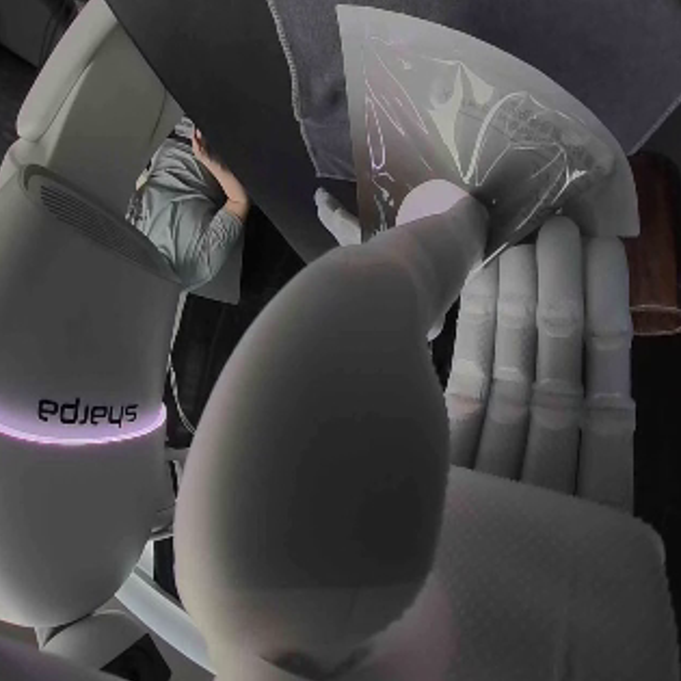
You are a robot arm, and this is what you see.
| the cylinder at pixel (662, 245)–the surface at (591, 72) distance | 11.1 cm |
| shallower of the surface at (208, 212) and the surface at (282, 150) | the surface at (282, 150) |
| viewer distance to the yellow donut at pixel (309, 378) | not in the image |
